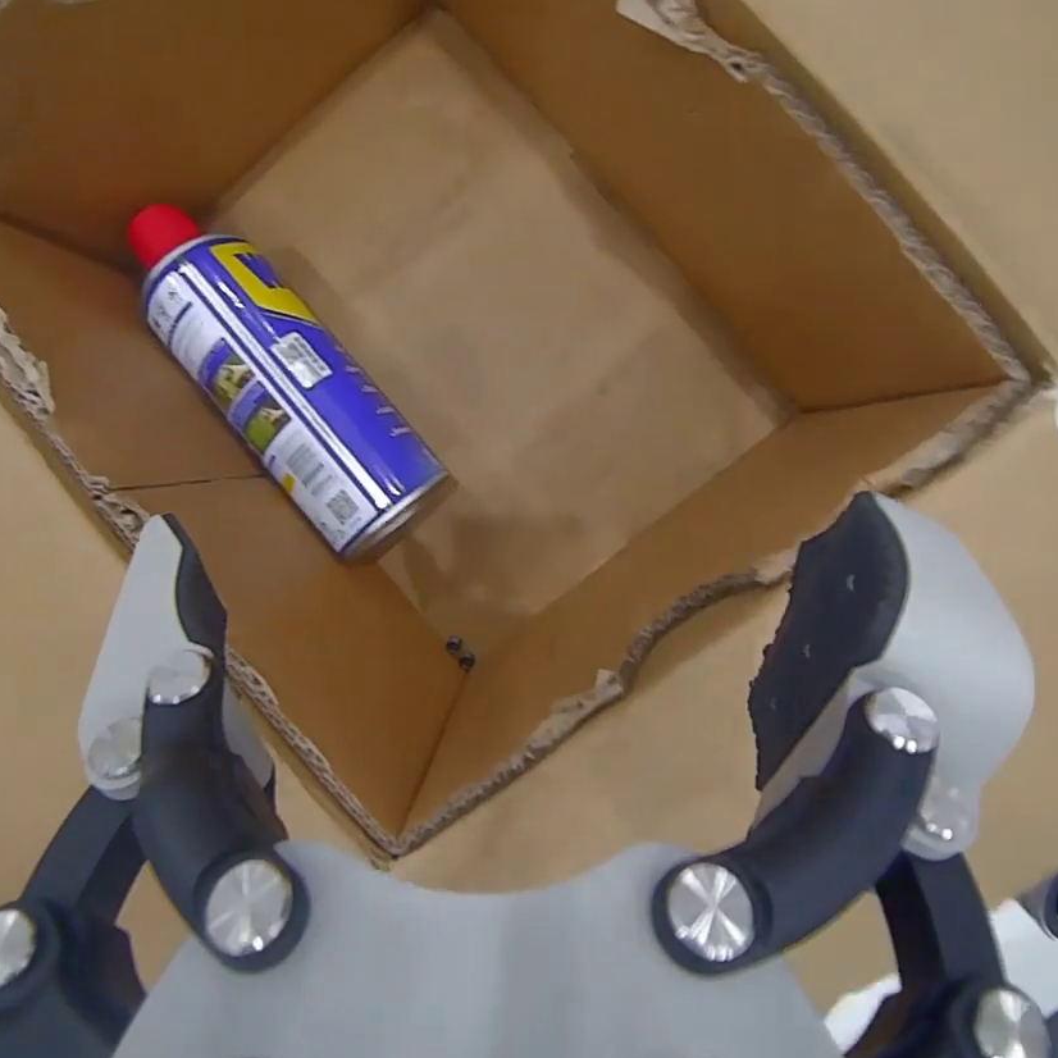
Looking at the picture, what's the actual width of the blue metal spray can seen at (293,386)?
Answer: 6.0 cm
Which is farther away in this picture, the blue metal spray can seen at (293,386) or the brown corrugated cardboard box seen at (760,92)?
Answer: The blue metal spray can
